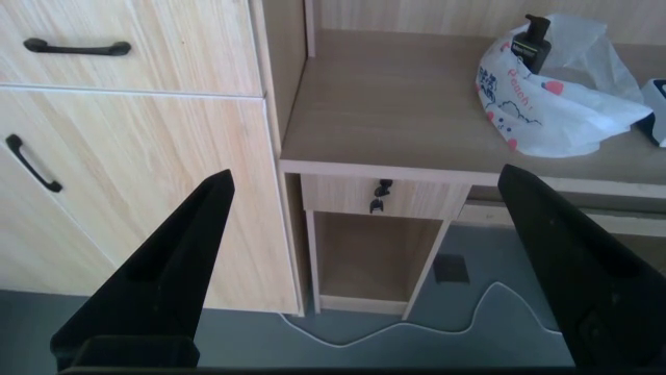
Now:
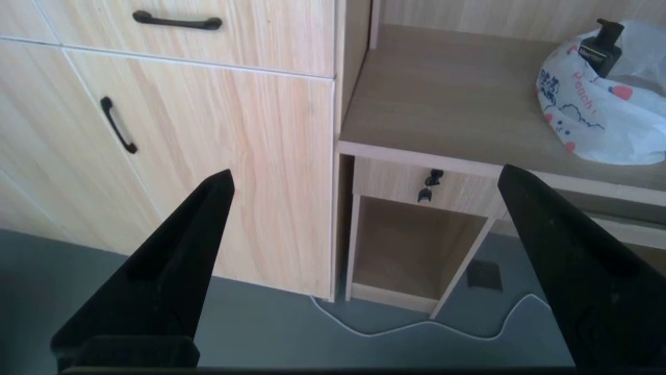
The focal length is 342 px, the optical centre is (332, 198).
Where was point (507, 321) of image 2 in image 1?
[476, 312]
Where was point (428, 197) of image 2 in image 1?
[380, 207]
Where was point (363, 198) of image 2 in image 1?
[317, 213]
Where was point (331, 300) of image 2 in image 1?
[301, 315]
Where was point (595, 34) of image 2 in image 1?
[525, 30]
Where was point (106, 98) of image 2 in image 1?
[13, 136]
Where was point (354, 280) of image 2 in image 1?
[321, 293]
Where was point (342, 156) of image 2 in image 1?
[287, 175]
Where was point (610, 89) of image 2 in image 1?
[543, 84]
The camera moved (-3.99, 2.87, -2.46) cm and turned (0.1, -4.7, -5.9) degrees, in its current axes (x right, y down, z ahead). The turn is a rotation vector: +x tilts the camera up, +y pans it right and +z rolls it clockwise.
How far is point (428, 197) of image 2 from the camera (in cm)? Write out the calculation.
Same point in image 1: (380, 207)
Lens distortion: small
With the camera's turn undone = (380, 207) rotated by (-0.1, 4.7, 5.9) degrees = (408, 214)
Shift in x = 408 - 428 = -20 px
Pixels from centre = 408 - 332 = 76 px
Depth = (focal length * move right - pixels from centre * move ahead) / shift = (342 * (-3.99) - 76 * (-2.46)) / (-20) = (-1364.58 - (-186.96)) / (-20) = -1177.62 / (-20) = 58.9 cm
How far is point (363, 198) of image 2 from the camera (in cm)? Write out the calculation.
Same point in image 1: (317, 213)
Lens distortion: small
With the camera's turn undone = (317, 213) rotated by (-0.1, 4.7, 5.9) degrees = (344, 213)
Shift in x = 344 - 363 = -19 px
Pixels from centre = 344 - 332 = 12 px
Depth = (focal length * move right - pixels from centre * move ahead) / shift = (342 * (-3.99) - 12 * (-2.46)) / (-19) = (-1364.58 - (-29.52)) / (-19) = -1335.06 / (-19) = 70.3 cm
